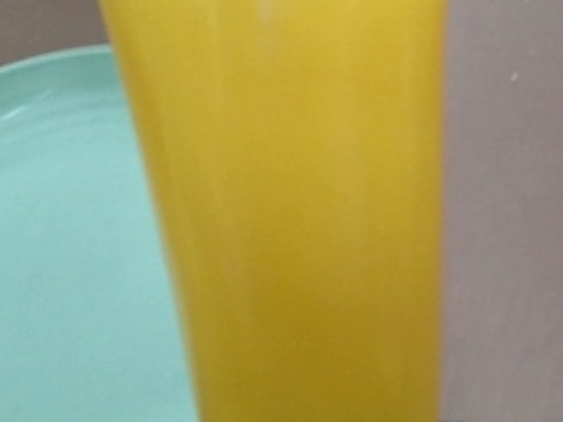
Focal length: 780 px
**Question:** Can you tell if pixel <513, 374> is more than 40 centimeters away from the camera? Return a boolean.
**Answer:** false

**Question:** For pixel <477, 362> and pixel <398, 313>, whose distance to the camera is larger?
**Answer:** For pixel <477, 362> versus pixel <398, 313>, the deeper object is pixel <477, 362>.

**Question:** camera to pixel <287, 192> distance pls
**Answer:** Pixel <287, 192> lies at roughly 8.6 centimeters from the camera.

**Question:** Find the depth of pixel <420, 418>.
**Answer:** The distance from the camera to pixel <420, 418> is 10.7 centimeters.

**Question:** Pixel <188, 55> is how far from the camera?
**Answer:** The range from the camera to pixel <188, 55> is 8.2 centimeters.

**Question:** What depth does the camera see pixel <37, 370> at?
**Answer:** The camera is separated from pixel <37, 370> by 27.6 centimeters.

